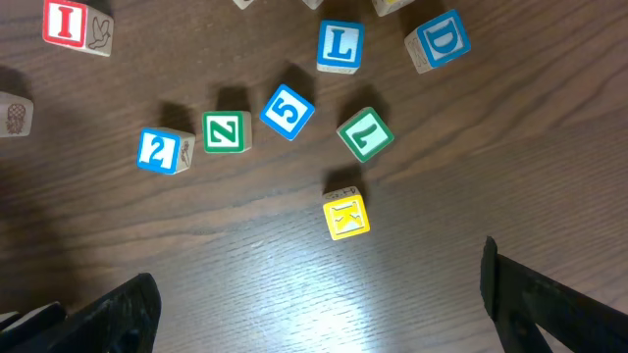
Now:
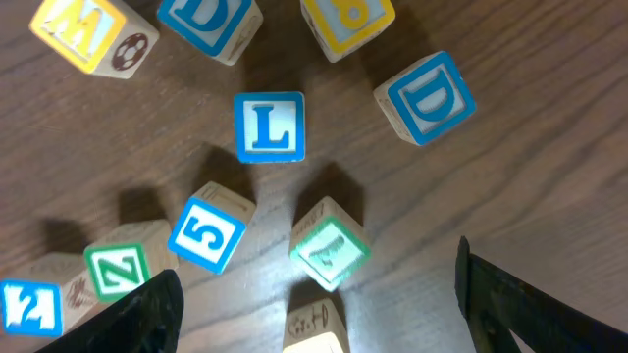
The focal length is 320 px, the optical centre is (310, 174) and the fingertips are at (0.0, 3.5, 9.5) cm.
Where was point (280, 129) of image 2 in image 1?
[346, 47]
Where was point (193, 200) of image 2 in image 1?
[283, 86]
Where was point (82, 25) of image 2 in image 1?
out of view
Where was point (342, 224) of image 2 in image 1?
[377, 116]
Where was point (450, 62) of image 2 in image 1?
[458, 17]
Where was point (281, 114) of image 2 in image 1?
[348, 36]
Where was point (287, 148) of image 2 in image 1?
[349, 59]
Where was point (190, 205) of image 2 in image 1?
[280, 90]
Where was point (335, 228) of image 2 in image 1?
[372, 117]
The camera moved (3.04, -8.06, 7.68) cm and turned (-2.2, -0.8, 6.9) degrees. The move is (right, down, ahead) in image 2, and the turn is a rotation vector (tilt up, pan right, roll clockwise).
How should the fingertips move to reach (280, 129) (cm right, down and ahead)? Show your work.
Same point in image 1: (346, 47)
Lens distortion: small
With the camera's turn undone = (346, 47) rotated by (2.2, 0.8, -6.9) degrees = (335, 29)
Disparity in y = 29 - 129 = -100 px
Pixels from centre = 29 - 174 = -145 px
Depth = (focal length × move down - pixels from centre × move ahead) / disparity = (320 × (-8.06) - (-145) × 7.68) / (-100) = (-2579.2 - (-1113.6)) / (-100) = -1465.6 / (-100) = 14.7 cm
Right of the camera = (x - centre x) × depth / focal length = (280 - 310) × 14.7 / 320 = -1.4 cm
Down from the camera = (y - centre y) × depth / focal length = (129 - 174) × 14.7 / 320 = -2.1 cm
From the fingertips = (right, down, depth) - fingertips = (-1.4, -2.1, 14.7) - (0.0, 3.5, 9.5) = (-1.4, -5.6, 5.2) cm
Is that point where the fingertips would close? no
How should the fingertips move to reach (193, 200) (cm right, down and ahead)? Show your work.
Same point in image 1: (283, 86)
Lens distortion: small
With the camera's turn undone = (283, 86) rotated by (2.2, 0.8, -6.9) degrees = (276, 76)
Disparity in y = 76 - 200 = -124 px
Pixels from centre = 76 - 174 = -98 px
Depth = (focal length × move down - pixels from centre × move ahead) / disparity = (320 × (-8.06) - (-98) × 7.68) / (-124) = (-2579.2 - (-752.64)) / (-124) = -1826.56 / (-124) = 14.7 cm
Right of the camera = (x - centre x) × depth / focal length = (193 - 310) × 14.7 / 320 = -5.4 cm
Down from the camera = (y - centre y) × depth / focal length = (200 - 174) × 14.7 / 320 = 1.2 cm
From the fingertips = (right, down, depth) - fingertips = (-5.4, 1.2, 14.7) - (0.0, 3.5, 9.5) = (-5.4, -2.3, 5.2) cm
Is that point where the fingertips would close? no
